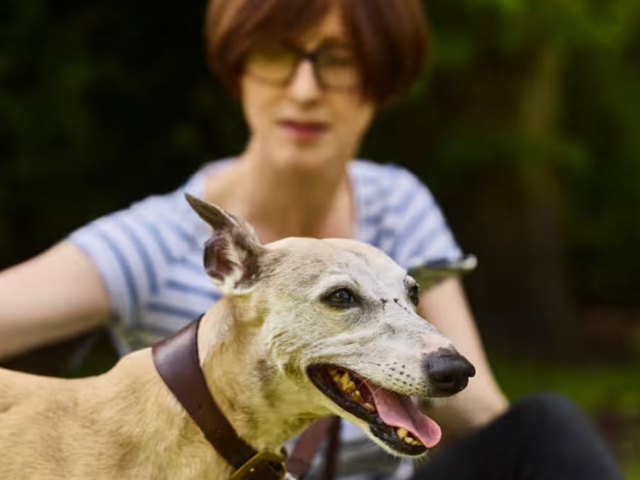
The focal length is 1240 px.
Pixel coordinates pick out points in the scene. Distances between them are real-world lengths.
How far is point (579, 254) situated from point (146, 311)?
31.0 feet

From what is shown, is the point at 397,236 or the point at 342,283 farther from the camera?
the point at 397,236

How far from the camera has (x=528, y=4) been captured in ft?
22.9

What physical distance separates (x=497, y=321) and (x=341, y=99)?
622cm

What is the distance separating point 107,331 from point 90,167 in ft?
14.7

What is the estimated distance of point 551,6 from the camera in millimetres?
6983

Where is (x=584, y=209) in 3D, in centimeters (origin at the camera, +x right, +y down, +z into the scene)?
(252, -29, 1181)

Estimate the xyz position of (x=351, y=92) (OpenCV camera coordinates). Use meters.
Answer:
(0.08, -0.37, 3.14)

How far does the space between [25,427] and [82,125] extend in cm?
550

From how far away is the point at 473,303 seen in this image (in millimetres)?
9193

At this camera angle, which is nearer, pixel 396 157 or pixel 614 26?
pixel 614 26

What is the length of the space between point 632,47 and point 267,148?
8.49 meters

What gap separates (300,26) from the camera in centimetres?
302

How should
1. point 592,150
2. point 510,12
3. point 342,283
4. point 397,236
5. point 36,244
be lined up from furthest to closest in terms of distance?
point 592,150
point 36,244
point 510,12
point 397,236
point 342,283

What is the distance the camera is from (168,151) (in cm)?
788

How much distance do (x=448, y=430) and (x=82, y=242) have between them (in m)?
1.03

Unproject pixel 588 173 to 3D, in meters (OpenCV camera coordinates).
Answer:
(2.42, -0.60, 11.18)

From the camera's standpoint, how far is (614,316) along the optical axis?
11.9 metres

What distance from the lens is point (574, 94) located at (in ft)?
35.9

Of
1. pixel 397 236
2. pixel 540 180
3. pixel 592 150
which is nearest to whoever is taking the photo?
pixel 397 236

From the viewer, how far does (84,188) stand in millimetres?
7691

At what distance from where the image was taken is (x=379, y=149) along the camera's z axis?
852 cm
